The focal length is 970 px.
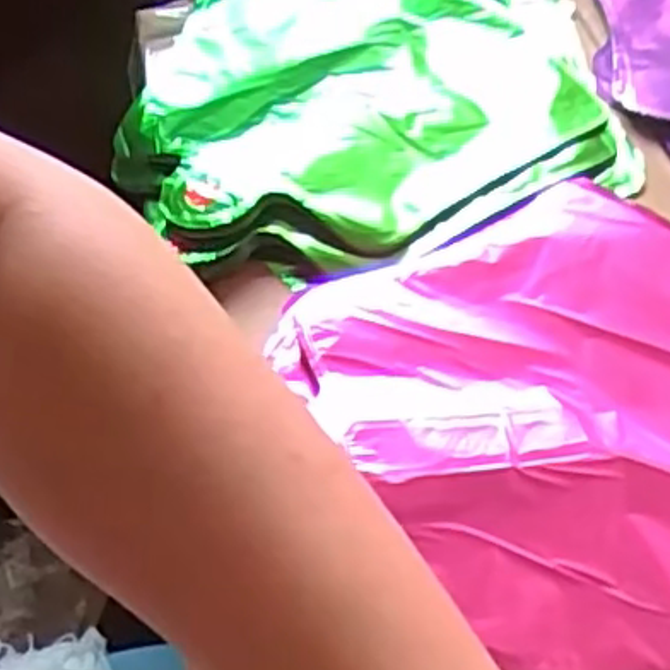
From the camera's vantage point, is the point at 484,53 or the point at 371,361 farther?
the point at 484,53

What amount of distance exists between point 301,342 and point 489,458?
88 millimetres

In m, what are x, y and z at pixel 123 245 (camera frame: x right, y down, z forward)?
(-0.058, -0.025, 0.268)

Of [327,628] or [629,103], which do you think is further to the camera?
[629,103]

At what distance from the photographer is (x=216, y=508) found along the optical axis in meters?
0.238

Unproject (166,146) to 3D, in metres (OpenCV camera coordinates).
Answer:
(-0.081, -0.092, 0.465)

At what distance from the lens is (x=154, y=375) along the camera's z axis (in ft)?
0.796

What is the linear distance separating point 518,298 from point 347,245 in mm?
80

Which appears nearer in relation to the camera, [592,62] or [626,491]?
[626,491]

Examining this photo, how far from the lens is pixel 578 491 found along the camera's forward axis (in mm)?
338

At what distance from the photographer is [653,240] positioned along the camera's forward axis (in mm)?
424

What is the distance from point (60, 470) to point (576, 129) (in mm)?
326

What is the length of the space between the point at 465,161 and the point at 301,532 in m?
0.262

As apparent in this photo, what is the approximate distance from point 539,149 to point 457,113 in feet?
0.156

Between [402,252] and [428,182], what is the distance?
0.155 ft

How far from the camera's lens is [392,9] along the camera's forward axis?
1.856 feet

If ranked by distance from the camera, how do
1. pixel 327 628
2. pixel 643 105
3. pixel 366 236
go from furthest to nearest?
1. pixel 643 105
2. pixel 366 236
3. pixel 327 628

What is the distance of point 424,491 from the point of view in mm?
335

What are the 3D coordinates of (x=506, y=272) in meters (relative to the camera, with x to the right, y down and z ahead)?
(0.074, -0.027, 0.414)

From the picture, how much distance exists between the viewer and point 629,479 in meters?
0.341

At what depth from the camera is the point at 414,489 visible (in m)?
0.335

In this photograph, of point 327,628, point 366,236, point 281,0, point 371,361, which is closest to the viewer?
point 327,628

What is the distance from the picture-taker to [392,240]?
0.426 metres
